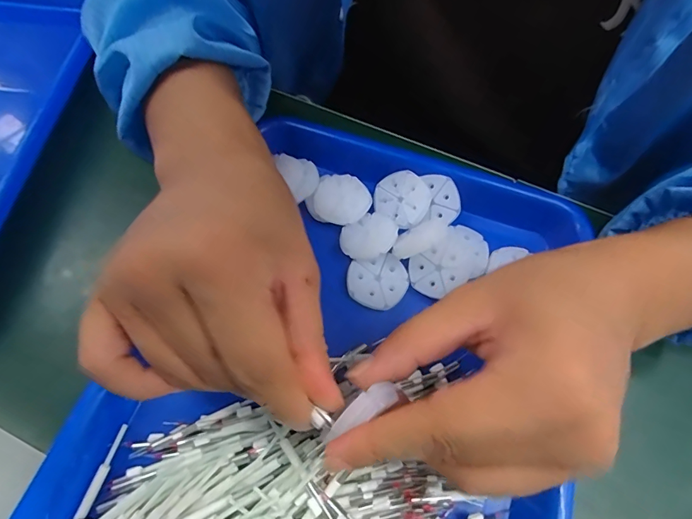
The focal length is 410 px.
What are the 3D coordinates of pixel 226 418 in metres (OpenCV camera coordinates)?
(-0.066, 0.088, 0.229)

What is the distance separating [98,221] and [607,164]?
364 mm

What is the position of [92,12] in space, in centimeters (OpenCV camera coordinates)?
(-16.7, -16.3, 27.3)

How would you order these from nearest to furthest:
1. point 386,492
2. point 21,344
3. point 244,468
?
point 386,492
point 244,468
point 21,344

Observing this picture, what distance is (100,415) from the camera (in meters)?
0.218

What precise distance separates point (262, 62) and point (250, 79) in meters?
0.017

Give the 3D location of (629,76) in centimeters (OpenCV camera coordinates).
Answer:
(14.9, -9.7, 21.8)

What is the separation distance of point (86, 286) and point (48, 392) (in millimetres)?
68

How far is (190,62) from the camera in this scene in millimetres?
232

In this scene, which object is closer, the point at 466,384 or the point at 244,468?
the point at 466,384

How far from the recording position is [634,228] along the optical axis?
25.9 cm

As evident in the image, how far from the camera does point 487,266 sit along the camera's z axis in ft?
0.894

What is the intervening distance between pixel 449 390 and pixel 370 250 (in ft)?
0.413

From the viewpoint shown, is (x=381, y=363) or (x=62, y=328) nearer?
(x=381, y=363)

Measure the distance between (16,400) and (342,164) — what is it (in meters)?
0.255

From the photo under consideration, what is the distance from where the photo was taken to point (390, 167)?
1.023 feet

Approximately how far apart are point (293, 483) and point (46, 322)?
0.187 metres

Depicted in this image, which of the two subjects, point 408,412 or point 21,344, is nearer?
point 408,412

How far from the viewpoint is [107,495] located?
0.701 ft

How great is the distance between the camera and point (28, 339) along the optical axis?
0.844 ft

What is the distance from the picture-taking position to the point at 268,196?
19.2 cm

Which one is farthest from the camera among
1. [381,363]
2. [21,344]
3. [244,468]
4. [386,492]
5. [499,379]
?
[21,344]

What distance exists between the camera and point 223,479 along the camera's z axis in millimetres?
213
